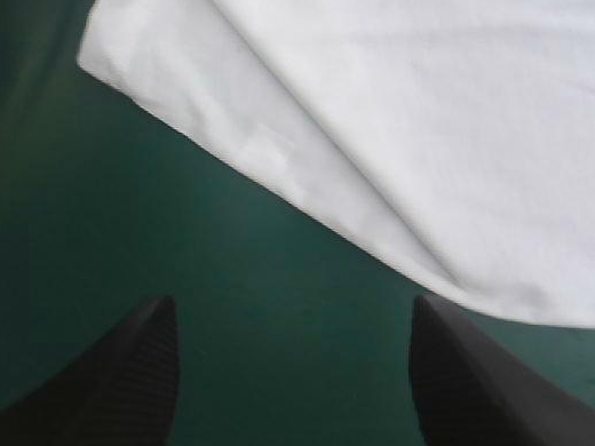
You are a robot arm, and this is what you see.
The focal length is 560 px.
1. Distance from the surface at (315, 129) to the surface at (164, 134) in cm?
6.9
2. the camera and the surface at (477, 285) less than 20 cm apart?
No
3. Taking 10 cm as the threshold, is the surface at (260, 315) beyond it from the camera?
Yes
